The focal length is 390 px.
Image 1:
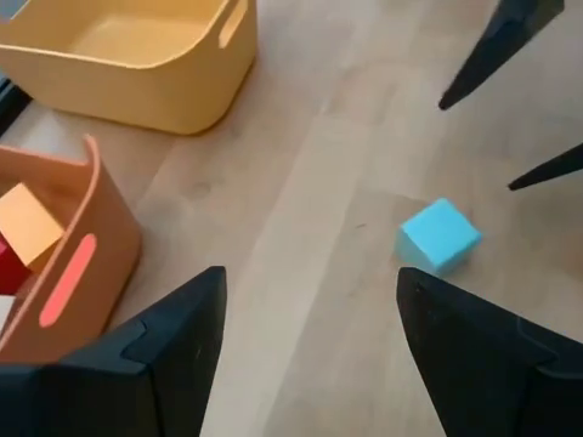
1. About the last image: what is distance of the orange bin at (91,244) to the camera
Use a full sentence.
The estimated depth of the orange bin at (91,244) from the camera is 198 mm.
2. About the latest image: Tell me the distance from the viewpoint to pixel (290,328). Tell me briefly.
Pixel (290,328) appears at a camera distance of 219 mm.
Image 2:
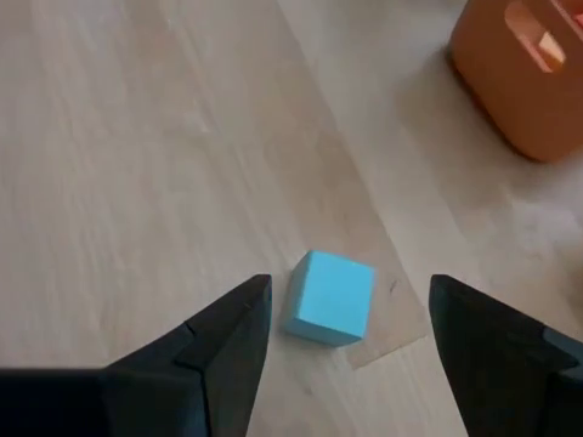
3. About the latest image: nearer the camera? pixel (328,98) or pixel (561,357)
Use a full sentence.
From the camera's viewpoint, the closer of pixel (328,98) and pixel (561,357) is pixel (561,357).
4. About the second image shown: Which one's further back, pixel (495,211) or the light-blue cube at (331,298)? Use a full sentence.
When pixel (495,211) and the light-blue cube at (331,298) are compared by camera distance, the farther is pixel (495,211).
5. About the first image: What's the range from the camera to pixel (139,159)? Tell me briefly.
Along the camera's viewing axis, pixel (139,159) is 292 mm out.
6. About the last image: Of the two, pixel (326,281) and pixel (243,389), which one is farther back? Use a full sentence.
Checking pixel (326,281) against pixel (243,389), the farther from the camera turns out to be pixel (326,281).
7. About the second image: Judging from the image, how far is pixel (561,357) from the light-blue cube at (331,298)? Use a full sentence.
A straight line from pixel (561,357) to the light-blue cube at (331,298) would be 100 mm long.
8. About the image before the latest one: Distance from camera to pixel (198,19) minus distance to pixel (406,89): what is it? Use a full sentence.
Compared with pixel (406,89), pixel (198,19) is farther from the lens by 50 mm.
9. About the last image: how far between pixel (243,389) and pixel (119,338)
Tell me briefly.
Between pixel (243,389) and pixel (119,338), the distance is 97 mm.
